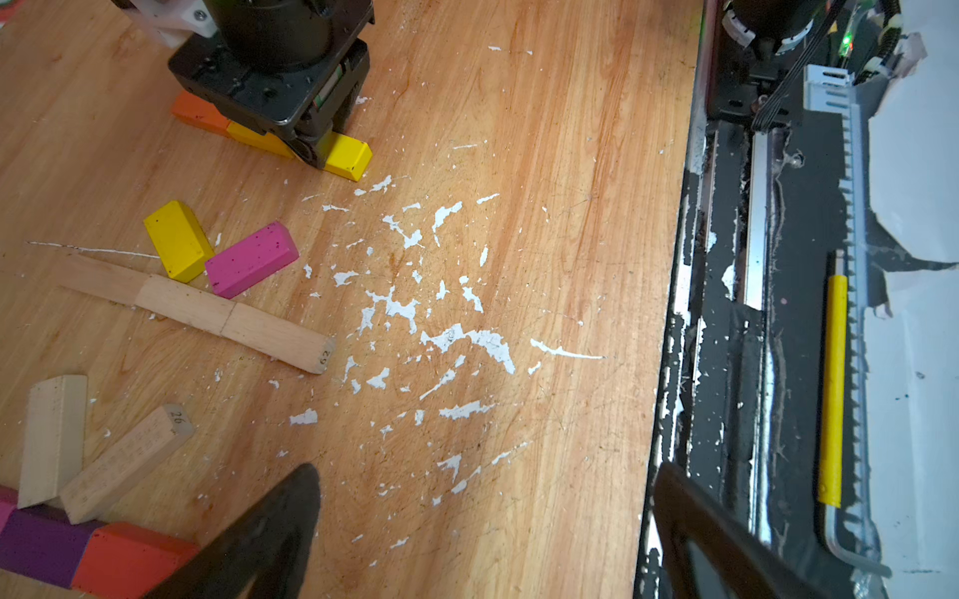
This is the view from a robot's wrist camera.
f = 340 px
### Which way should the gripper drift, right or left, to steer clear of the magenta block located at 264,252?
right

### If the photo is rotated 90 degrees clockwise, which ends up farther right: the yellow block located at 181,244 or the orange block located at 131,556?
the yellow block

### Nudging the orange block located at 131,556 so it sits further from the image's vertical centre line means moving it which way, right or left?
left

